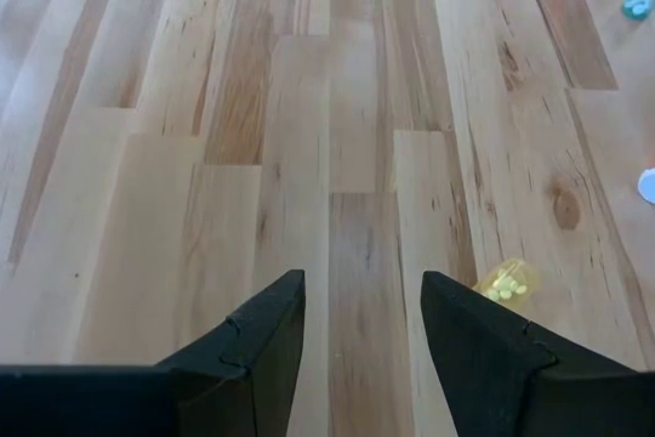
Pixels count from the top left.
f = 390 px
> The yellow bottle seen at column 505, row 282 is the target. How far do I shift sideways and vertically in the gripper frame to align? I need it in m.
Right by 0.088 m, then down by 0.055 m
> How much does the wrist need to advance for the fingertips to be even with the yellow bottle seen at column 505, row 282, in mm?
105 mm
